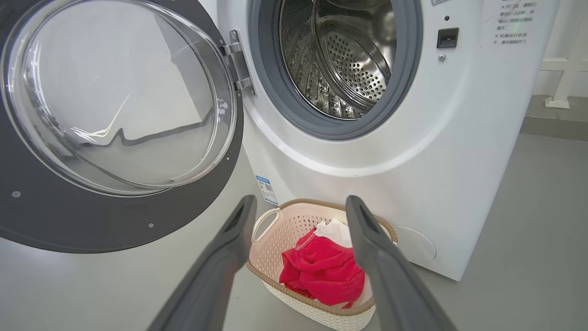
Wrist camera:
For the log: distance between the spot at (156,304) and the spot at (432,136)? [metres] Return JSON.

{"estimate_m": 0.777}

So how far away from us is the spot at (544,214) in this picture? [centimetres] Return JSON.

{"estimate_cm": 59.1}

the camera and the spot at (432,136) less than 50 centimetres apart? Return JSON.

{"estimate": true}

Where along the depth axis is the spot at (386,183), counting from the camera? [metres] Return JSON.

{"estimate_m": 0.453}

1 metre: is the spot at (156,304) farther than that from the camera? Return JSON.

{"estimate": false}

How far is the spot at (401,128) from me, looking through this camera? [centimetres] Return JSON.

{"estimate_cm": 38.8}

